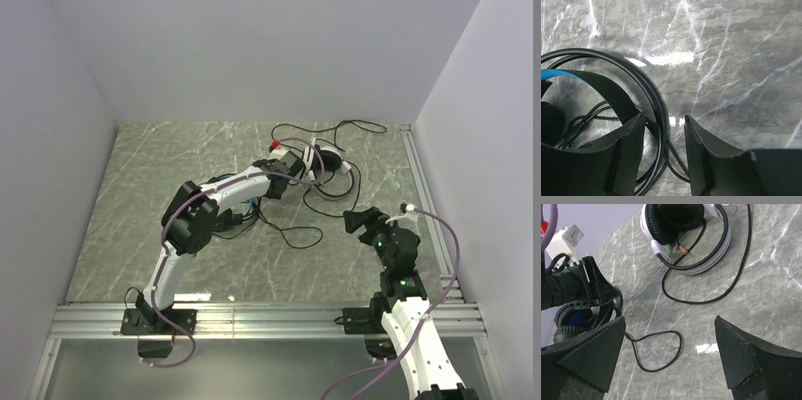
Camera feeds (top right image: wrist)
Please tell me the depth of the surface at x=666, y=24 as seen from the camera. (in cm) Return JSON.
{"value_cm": 17.2}
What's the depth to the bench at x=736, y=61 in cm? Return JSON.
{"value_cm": 16.2}
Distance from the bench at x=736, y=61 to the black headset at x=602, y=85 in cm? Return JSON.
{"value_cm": 14.0}
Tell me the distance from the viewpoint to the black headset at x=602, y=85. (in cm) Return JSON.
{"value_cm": 16.4}
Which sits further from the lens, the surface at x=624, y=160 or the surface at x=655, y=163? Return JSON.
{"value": "surface at x=655, y=163"}
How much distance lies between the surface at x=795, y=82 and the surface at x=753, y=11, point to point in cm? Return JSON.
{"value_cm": 7.9}
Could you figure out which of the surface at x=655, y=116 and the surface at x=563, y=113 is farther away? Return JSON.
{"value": "surface at x=563, y=113"}
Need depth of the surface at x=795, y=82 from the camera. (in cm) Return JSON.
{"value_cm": 15.2}
